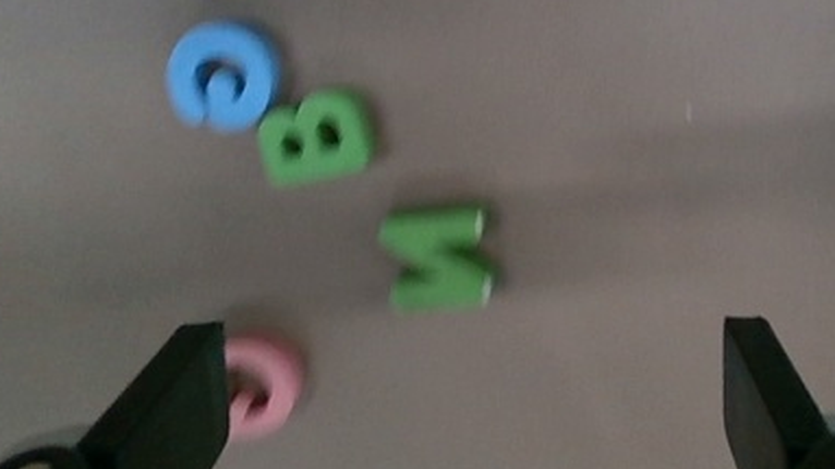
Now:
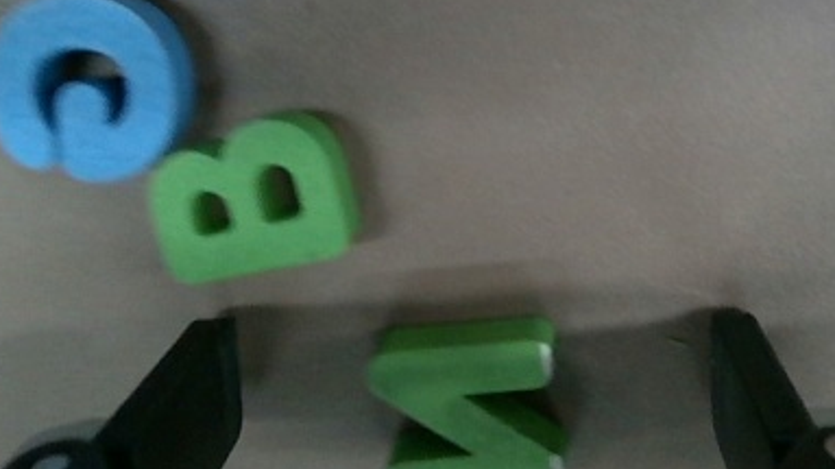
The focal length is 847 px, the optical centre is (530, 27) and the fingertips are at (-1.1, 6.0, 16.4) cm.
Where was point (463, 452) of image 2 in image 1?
[432, 282]
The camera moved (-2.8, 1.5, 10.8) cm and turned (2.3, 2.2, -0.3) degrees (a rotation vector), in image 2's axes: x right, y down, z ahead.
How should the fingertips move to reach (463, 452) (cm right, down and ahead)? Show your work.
Match in image 1: (432, 282)
Lens distortion: small
Without the rotation = (432, 282) rotated by (-2.3, -2.2, 0.3) degrees = (396, 320)
Disparity in y = 320 - 452 = -132 px
Pixels from centre = 320 - 27 = 293 px
Depth = (focal length × move down - pixels from centre × move ahead) / disparity = (847 × 1.5 - 293 × 10.8) / (-132) = (1270.5 - 3164.4) / (-132) = -1893.9 / (-132) = 14.3 cm
Right of the camera = (x - centre x) × depth / focal length = (463 - 530) × 14.3 / 847 = -1.1 cm
Down from the camera = (y - centre y) × depth / focal length = (452 - 27) × 14.3 / 847 = 7.2 cm
From the fingertips = (right, down, depth) - fingertips = (-1.1, 7.2, 14.3) - (-1.1, 6.0, 16.4) = (0.0, 1.2, -2.1) cm
Is that point where the fingertips would close? maybe
